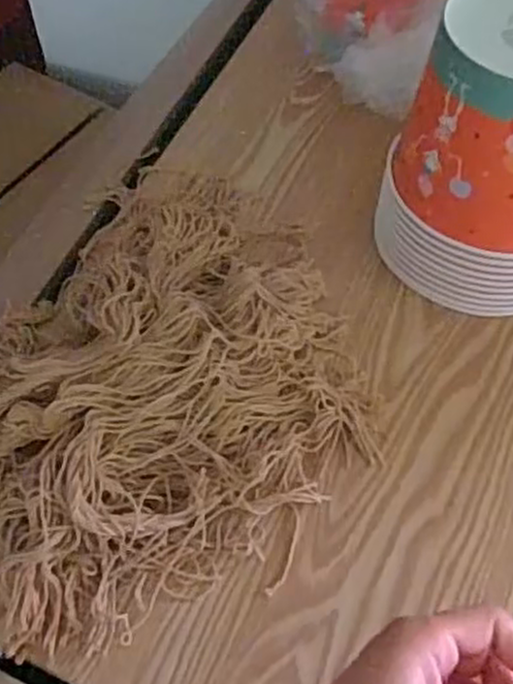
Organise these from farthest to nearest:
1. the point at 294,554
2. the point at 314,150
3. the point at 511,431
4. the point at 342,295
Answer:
the point at 314,150
the point at 342,295
the point at 511,431
the point at 294,554

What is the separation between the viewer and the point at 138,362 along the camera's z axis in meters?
0.51

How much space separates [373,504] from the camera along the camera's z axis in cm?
52.0

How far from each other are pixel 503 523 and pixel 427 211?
0.22 metres

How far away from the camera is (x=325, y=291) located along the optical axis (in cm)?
60.7

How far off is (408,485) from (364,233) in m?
0.23

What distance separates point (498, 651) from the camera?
32.9 centimetres

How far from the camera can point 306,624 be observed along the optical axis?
1.565 feet

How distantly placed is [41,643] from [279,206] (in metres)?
0.40

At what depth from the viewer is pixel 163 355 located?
1.696 feet

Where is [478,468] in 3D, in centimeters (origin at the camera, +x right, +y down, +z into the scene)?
(15.3, 8.7, 53.6)

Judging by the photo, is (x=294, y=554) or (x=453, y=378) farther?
(x=453, y=378)

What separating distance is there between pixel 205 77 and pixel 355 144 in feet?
0.63

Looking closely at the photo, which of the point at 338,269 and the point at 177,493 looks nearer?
the point at 177,493

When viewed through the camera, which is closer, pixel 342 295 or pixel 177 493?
pixel 177 493

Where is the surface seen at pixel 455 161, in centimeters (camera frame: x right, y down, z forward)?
(13.3, -12.1, 51.2)

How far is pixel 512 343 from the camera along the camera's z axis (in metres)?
0.59

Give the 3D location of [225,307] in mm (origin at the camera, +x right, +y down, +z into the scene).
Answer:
(-23, -25, 542)

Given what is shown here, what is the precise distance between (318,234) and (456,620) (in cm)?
38.1

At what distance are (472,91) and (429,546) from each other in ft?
0.96

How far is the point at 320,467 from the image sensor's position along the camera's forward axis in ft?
1.74

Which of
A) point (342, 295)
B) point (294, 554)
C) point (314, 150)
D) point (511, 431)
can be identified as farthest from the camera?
point (314, 150)

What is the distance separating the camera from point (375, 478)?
529 mm
